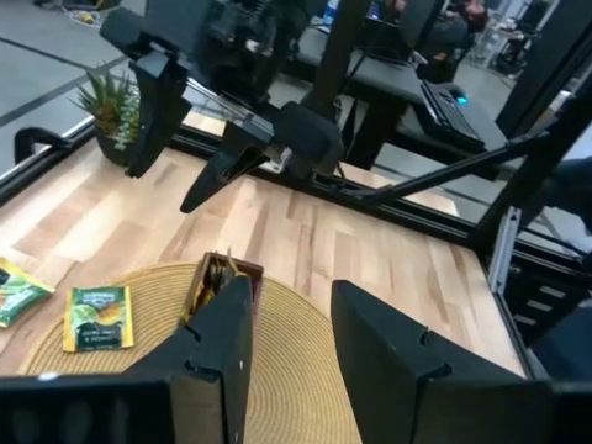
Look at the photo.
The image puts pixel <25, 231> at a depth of 46.0cm.
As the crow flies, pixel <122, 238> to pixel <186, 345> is 48.5cm.
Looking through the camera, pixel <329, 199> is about 75.0cm away.
